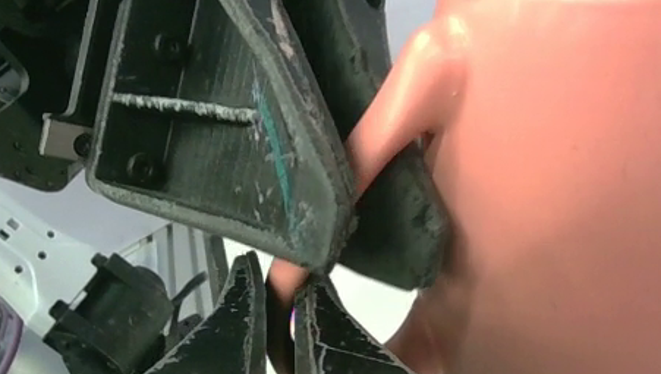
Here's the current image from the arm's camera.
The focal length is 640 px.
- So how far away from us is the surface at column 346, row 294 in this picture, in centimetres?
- about 55.1 centimetres
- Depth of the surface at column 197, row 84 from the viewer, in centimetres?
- about 13.7 centimetres
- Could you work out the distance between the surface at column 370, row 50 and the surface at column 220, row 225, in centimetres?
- about 5.5 centimetres
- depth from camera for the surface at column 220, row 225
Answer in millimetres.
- about 122 millimetres
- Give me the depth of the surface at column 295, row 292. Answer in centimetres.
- about 11.7 centimetres
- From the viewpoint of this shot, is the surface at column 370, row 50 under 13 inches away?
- yes
